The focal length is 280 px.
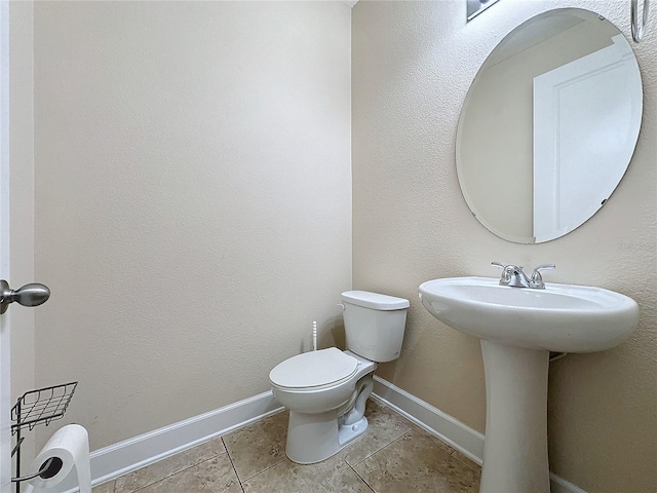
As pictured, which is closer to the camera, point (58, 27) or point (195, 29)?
point (58, 27)

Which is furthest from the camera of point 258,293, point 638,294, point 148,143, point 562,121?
point 258,293

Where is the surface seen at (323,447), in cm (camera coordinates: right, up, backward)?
(-2, -93, -129)

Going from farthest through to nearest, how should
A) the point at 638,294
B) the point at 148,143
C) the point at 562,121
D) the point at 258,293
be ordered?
the point at 258,293
the point at 148,143
the point at 562,121
the point at 638,294

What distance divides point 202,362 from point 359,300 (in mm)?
868

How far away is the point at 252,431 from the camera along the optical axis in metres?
1.48

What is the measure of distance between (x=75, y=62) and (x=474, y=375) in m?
2.15

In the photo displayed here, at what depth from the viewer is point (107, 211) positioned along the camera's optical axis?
3.90 feet

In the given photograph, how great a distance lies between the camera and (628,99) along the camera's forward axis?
0.90 metres

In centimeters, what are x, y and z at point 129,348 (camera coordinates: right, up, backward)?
(-88, -45, -124)

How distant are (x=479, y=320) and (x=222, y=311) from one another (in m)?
1.20

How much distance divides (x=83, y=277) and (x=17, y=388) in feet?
1.34

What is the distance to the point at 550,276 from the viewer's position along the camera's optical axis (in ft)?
3.48

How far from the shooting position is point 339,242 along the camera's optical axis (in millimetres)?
1905

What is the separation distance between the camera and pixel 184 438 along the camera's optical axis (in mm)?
1355

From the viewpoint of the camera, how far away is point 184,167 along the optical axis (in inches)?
53.5

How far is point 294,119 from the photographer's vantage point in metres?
1.70

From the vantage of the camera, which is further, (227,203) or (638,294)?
(227,203)

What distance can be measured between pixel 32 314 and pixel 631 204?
212 cm

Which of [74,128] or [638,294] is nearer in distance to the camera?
[638,294]

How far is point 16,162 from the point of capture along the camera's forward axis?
35.9 inches

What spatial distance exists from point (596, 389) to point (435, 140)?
1.20 meters

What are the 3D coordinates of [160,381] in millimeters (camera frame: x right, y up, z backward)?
(-787, -633, -1310)
